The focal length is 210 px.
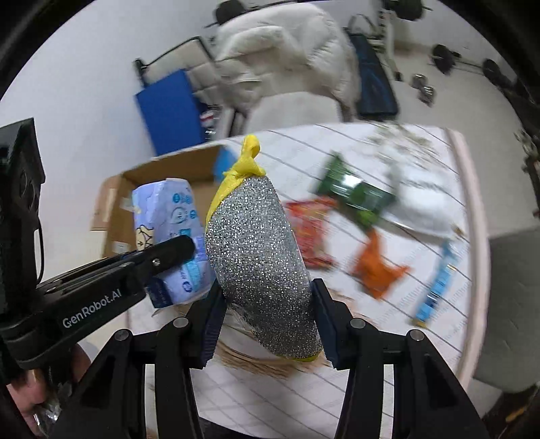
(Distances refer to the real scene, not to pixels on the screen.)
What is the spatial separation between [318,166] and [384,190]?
4.96 inches

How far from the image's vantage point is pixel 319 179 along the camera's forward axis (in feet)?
1.16

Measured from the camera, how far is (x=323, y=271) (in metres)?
0.31

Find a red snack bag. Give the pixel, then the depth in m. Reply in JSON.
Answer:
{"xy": [311, 230], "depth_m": 0.333}

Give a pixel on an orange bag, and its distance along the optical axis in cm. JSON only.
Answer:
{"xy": [375, 267], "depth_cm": 28.2}

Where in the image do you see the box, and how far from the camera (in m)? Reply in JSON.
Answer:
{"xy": [168, 163], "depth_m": 0.366}

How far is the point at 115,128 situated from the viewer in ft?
2.31

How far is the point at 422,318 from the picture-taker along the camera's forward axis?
9.29 inches

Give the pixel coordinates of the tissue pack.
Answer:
(169, 236)

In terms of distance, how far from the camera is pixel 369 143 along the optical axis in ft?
1.10

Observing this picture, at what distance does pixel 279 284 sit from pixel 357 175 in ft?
0.98

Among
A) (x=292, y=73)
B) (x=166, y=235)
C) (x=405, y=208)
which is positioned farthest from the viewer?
(x=292, y=73)

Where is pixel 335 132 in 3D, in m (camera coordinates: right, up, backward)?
(0.130, 0.187, -0.364)

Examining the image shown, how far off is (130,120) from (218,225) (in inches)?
43.67

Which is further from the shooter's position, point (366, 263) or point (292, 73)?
point (292, 73)

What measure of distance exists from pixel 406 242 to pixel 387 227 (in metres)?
0.04

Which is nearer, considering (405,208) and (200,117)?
(405,208)

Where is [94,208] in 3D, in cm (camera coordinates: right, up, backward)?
(-77.6, 8.5, -66.8)

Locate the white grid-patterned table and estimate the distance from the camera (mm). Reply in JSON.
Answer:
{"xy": [338, 145], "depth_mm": 356}

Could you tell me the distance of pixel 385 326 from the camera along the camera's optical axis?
0.842 feet

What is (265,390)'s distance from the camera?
29.2 cm

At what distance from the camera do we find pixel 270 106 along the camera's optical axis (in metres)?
0.84

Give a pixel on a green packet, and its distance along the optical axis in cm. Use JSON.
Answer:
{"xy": [354, 192], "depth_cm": 32.4}
